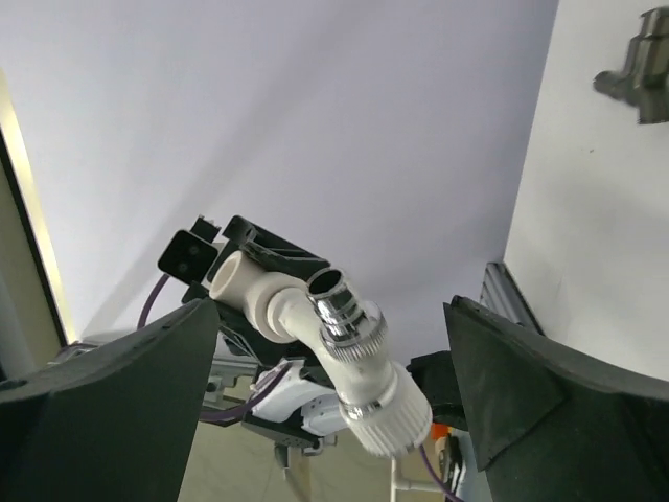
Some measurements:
- The grey faucet at [638, 71] left of the gripper?
- no
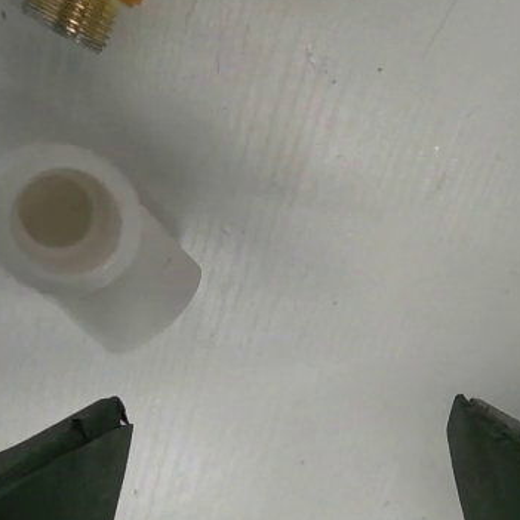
- The orange faucet at [85, 2] left of the gripper?
- yes
